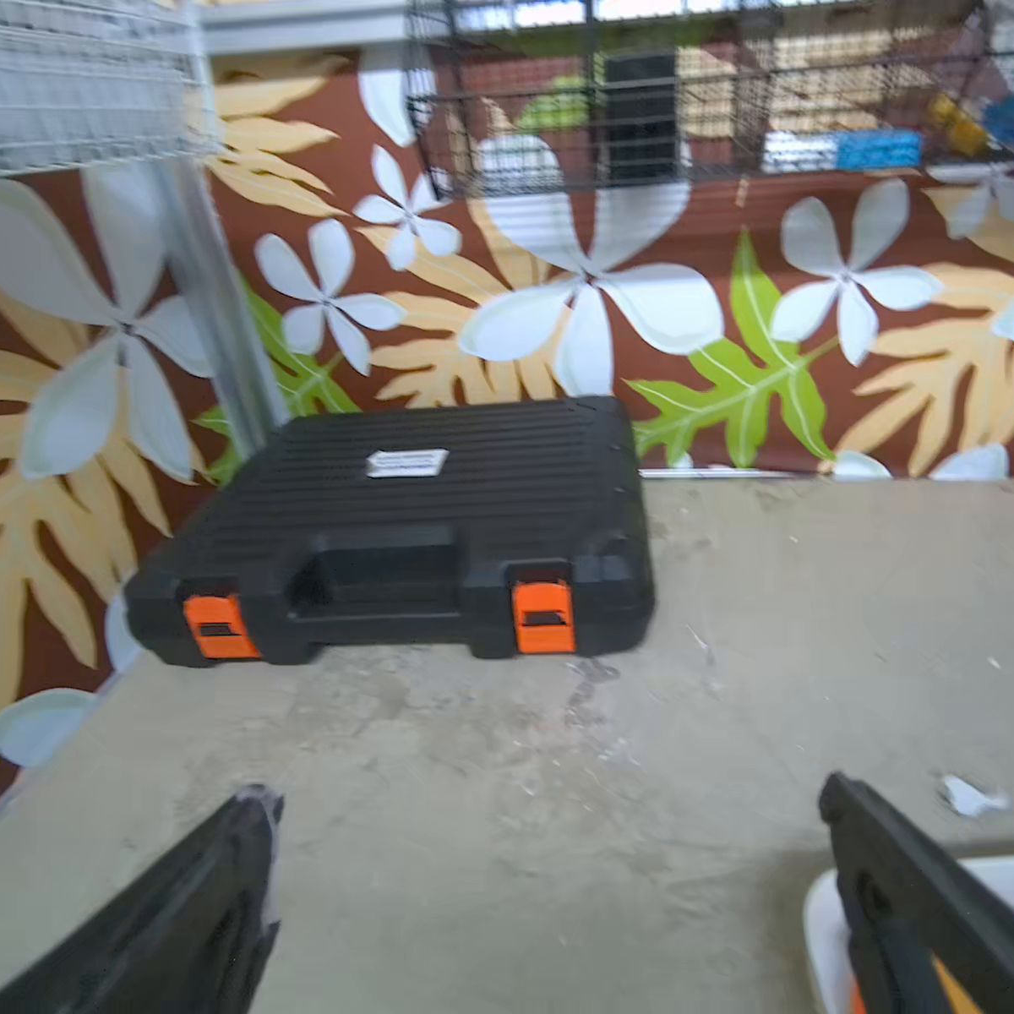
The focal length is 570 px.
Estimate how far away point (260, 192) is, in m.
0.526
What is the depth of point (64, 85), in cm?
25.6
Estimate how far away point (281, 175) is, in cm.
51.8
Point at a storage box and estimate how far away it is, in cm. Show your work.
Pixel: (456, 526)
Edges: (150, 555), (644, 522)
Size in pixels = sqrt((644 - 150)**2 + (555 - 522)**2) = 495 px
Real size ~ 34.7 cm
Distance from the camera = focal length * real size / size in pixels = 570 * 34.7 / 495 = 40.0 cm
